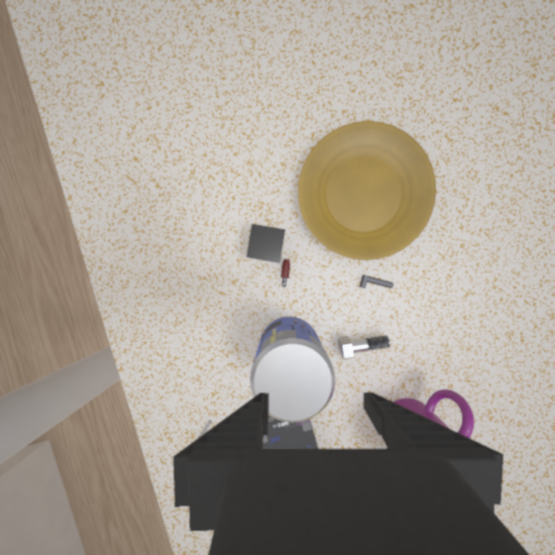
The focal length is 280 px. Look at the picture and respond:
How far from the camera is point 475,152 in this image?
13.04 inches

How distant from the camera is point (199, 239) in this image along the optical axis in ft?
1.12

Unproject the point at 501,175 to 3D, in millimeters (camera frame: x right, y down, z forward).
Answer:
(269, -122, 332)

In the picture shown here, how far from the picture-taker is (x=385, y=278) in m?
0.34

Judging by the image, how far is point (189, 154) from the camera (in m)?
0.34

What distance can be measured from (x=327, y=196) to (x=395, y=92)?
14.7cm

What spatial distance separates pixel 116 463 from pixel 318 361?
1358 millimetres

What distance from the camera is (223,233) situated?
340mm

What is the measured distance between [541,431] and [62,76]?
28.81 inches

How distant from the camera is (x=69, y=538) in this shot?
1124 mm

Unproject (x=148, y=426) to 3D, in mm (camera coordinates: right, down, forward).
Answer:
(-165, 190, 352)

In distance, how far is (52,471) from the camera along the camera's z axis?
1127 mm

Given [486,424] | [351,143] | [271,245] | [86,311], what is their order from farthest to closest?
1. [86,311]
2. [486,424]
3. [351,143]
4. [271,245]

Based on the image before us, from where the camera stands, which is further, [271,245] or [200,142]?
[200,142]

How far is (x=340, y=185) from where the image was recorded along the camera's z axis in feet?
1.09

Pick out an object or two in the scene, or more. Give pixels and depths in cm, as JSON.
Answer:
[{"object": "can", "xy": [292, 371], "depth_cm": 23.4}, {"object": "hex key", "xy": [375, 281], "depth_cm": 33.3}, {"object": "plug", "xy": [285, 272], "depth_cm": 33.0}, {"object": "plate", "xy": [367, 190], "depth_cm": 33.1}, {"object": "cube", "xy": [266, 243], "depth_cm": 30.2}, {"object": "bolt", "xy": [361, 345], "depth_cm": 32.3}]

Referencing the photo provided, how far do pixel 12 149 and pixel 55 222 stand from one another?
13.10 inches
